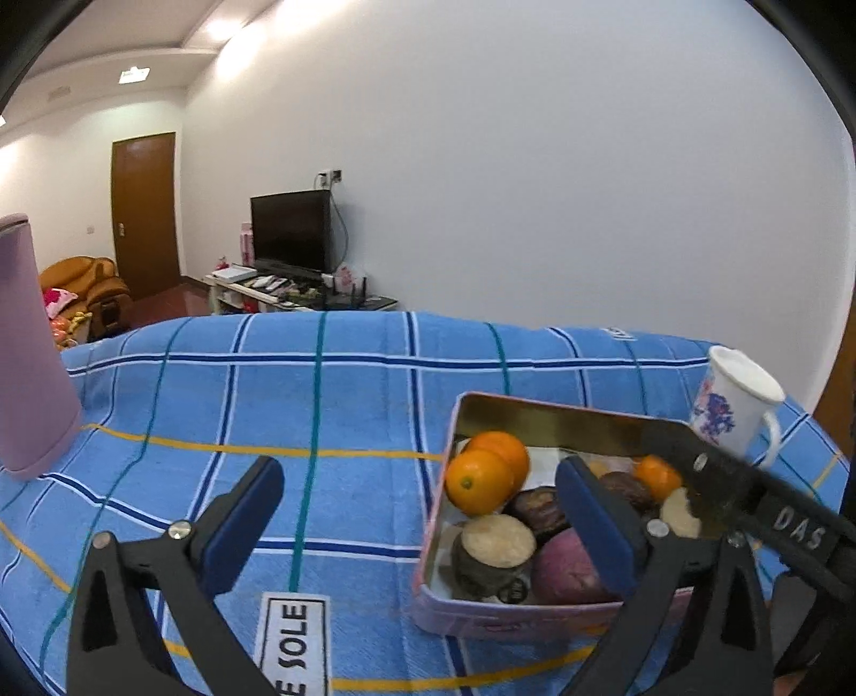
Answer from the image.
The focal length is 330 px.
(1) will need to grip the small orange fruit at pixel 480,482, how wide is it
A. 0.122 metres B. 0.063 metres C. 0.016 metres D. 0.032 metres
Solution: D
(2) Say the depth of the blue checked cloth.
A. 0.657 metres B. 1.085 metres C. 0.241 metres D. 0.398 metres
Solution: C
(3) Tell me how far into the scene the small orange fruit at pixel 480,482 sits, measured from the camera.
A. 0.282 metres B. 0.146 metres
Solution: B
